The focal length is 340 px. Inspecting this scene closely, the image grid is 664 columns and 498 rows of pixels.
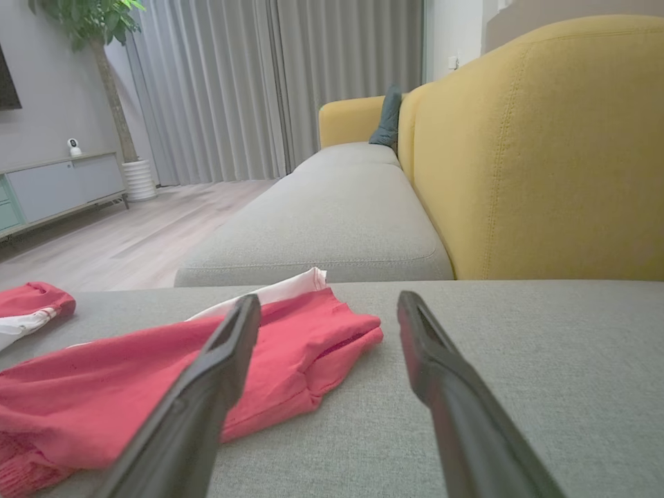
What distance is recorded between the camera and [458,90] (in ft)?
2.353

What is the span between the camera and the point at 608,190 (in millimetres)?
473

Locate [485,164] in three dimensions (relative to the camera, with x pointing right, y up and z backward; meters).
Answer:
(0.228, 0.124, -0.523)

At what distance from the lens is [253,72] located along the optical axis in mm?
3501

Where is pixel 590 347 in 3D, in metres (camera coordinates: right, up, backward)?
(0.221, -0.084, -0.286)

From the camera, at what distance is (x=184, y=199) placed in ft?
10.345

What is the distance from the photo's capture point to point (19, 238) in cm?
239.4

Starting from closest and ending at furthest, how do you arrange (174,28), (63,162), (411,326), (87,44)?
(411,326) → (63,162) → (87,44) → (174,28)

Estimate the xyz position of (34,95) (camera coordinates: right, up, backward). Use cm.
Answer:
(-224.3, 116.7, -253.5)

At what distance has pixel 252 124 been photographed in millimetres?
3668

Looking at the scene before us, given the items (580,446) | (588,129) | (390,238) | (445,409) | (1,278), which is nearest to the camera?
(445,409)

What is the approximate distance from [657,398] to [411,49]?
3.687 metres

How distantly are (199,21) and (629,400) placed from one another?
4212 millimetres

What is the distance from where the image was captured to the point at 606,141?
453 mm

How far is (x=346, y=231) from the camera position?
2.299 ft

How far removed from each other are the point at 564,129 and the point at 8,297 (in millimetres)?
742

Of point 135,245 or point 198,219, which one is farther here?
point 198,219

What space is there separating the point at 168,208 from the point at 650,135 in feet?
9.875

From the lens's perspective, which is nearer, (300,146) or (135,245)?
(135,245)

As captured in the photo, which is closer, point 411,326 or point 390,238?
point 411,326

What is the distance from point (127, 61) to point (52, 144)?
55.86 inches

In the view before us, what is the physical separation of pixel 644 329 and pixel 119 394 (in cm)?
45.2

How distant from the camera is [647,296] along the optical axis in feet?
1.235
